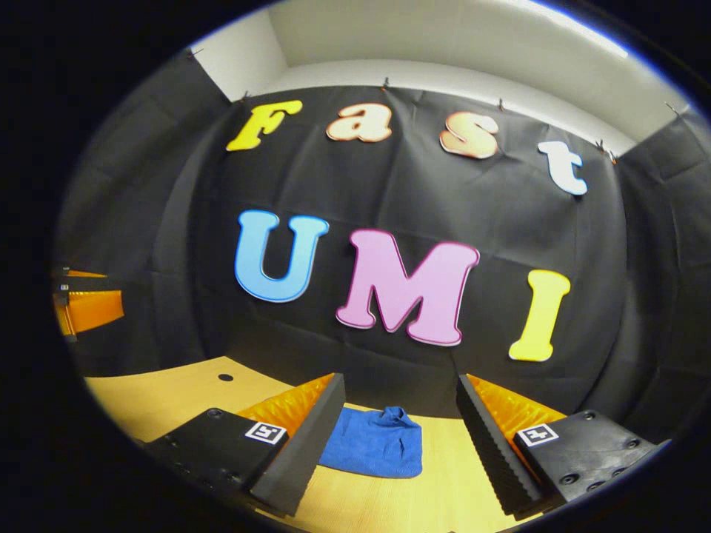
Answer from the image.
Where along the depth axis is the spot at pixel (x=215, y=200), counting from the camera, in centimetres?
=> Depth: 72.9 cm.
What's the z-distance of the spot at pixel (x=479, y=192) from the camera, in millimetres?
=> The camera is 595 mm from the spot at pixel (x=479, y=192).
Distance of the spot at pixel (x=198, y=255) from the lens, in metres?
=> Close to 0.717 m.
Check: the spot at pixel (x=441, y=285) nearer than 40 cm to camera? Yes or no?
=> No.
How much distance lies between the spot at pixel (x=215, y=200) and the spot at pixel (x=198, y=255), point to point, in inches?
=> About 8.8 in.
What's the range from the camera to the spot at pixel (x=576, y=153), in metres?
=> Depth: 0.526 m.
